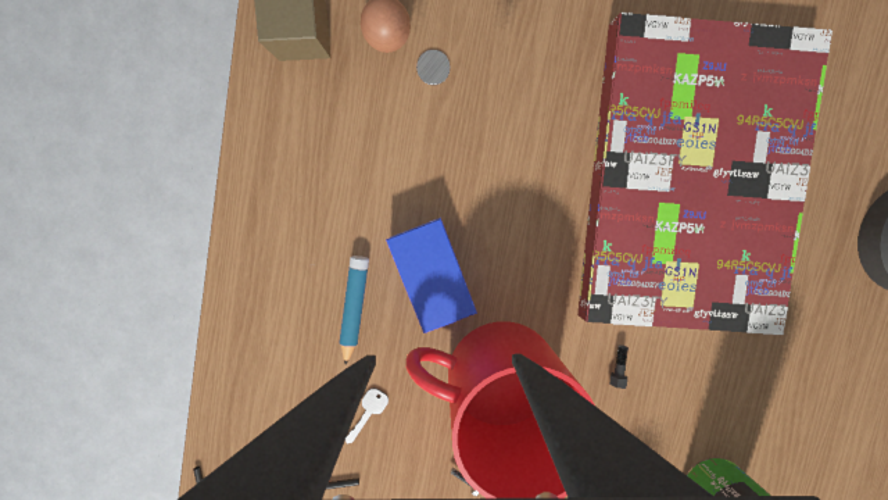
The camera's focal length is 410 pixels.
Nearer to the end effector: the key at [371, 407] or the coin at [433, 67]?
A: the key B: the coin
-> A
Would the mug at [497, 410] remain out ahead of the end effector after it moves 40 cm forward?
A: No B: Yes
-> A
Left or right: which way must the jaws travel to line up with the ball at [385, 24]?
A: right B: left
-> B
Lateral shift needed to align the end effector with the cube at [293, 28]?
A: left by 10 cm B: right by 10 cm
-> A
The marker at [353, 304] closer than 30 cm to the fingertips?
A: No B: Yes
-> B
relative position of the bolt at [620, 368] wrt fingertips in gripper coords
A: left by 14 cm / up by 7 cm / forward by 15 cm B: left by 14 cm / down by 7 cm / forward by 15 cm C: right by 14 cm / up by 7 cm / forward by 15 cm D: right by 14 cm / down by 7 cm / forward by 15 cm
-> D
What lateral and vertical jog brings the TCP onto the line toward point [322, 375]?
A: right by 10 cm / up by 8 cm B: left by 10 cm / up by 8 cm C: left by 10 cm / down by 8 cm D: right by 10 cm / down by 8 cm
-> C
